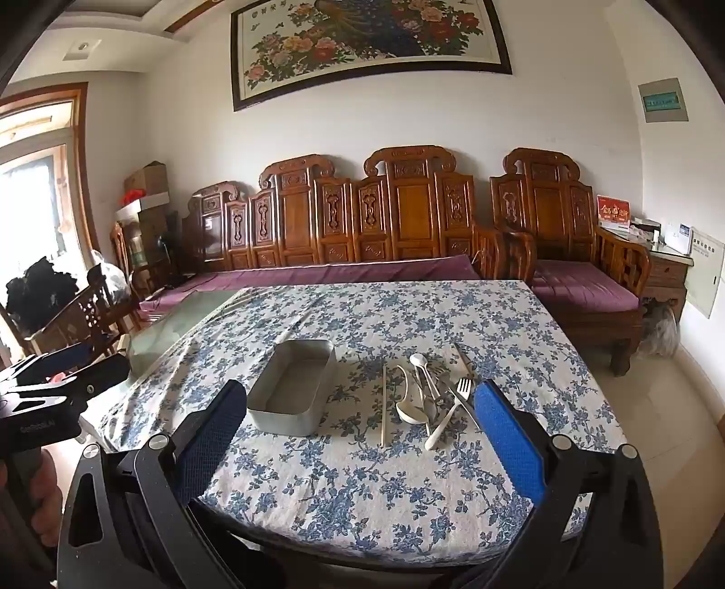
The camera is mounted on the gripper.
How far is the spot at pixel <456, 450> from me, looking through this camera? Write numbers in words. Thirty-five centimetres
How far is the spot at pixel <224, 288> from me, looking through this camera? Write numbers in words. One hundred forty-eight centimetres
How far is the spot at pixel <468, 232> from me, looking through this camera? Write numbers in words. One hundred forty-three centimetres
